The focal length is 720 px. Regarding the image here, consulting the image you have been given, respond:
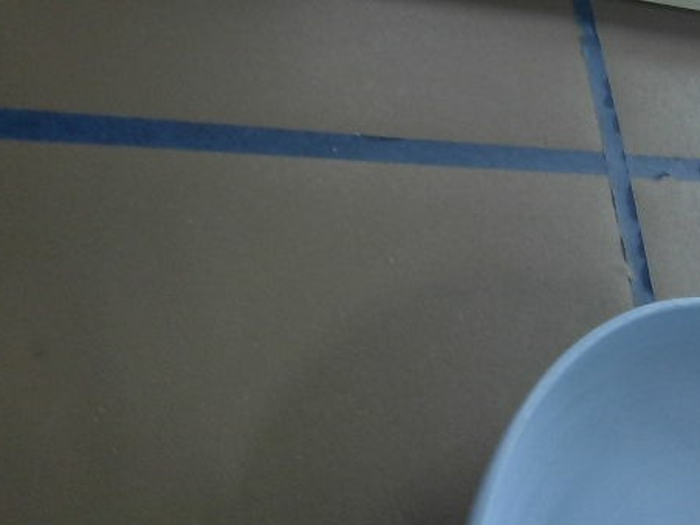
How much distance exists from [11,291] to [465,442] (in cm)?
13.7

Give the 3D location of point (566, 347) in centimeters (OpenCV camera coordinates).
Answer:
(7.5, 2.9, 24.4)

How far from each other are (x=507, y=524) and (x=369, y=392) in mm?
57

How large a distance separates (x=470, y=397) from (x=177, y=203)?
10.8 centimetres

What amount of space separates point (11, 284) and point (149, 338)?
0.038 m

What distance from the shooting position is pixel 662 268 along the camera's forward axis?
0.266 meters

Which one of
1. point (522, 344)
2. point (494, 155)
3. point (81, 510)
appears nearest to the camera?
point (81, 510)

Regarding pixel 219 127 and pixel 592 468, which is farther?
pixel 219 127

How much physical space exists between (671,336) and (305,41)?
0.153 meters

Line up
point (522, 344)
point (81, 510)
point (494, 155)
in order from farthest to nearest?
point (494, 155) > point (522, 344) > point (81, 510)

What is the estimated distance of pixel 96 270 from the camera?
8.11 inches

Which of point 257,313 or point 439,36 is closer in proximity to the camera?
point 257,313

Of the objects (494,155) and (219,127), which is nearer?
(219,127)

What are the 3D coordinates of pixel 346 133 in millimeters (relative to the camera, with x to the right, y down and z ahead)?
(-1, -43, 244)

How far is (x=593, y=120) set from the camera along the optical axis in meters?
0.279

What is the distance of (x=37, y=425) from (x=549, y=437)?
0.133m

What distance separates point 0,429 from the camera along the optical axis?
0.611 feet

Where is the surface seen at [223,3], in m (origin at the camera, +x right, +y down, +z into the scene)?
(-0.042, -0.086, 0.245)

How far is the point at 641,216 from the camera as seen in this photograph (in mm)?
271

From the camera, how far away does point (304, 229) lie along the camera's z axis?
228mm

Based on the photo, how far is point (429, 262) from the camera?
9.37 inches

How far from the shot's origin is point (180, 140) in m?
0.226

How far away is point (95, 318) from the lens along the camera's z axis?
20.2cm
